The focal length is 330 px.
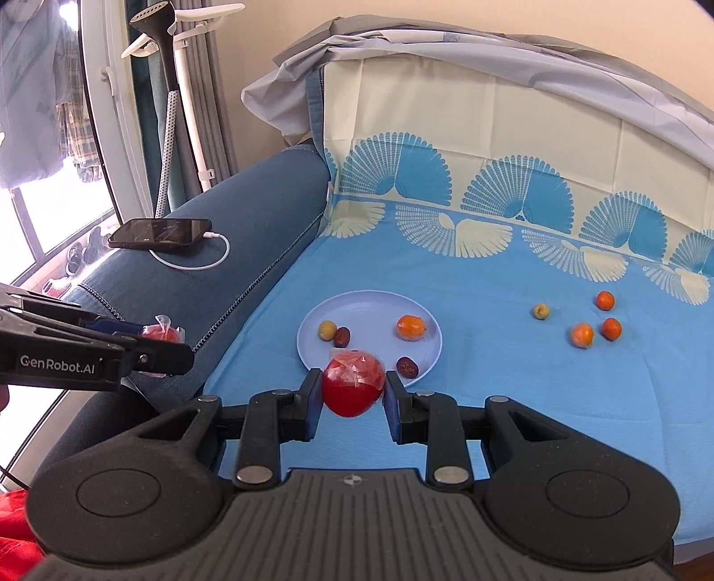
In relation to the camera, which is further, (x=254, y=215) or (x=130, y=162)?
(x=130, y=162)

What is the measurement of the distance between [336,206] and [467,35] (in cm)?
53.4

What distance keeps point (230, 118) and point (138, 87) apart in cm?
37.6

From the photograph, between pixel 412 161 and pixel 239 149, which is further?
pixel 239 149

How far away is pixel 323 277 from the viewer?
605mm

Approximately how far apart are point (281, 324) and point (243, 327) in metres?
0.06

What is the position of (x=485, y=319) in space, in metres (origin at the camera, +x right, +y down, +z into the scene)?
(0.206, 0.031, 0.502)

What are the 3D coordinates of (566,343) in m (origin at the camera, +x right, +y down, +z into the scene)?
(0.329, 0.068, 0.441)

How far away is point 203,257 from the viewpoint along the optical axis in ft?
1.38

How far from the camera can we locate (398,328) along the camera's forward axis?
46.9 centimetres

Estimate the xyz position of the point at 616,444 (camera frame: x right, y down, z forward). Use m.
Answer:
(0.331, 0.183, 0.296)

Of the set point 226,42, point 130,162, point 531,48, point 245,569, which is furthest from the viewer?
point 130,162

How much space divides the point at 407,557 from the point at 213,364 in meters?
0.43

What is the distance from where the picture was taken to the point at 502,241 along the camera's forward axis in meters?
0.67

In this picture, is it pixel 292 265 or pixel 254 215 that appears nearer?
pixel 254 215

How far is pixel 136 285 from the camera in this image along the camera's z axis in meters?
0.35

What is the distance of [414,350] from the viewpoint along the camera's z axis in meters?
0.45

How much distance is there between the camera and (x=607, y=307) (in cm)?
47.8

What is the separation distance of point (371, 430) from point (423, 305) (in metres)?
0.24

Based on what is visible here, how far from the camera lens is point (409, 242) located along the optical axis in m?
0.69

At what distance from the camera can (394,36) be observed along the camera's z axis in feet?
1.96

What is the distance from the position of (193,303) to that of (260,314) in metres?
0.13

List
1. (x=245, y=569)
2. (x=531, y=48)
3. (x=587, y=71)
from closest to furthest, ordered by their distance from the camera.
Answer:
(x=245, y=569) → (x=587, y=71) → (x=531, y=48)
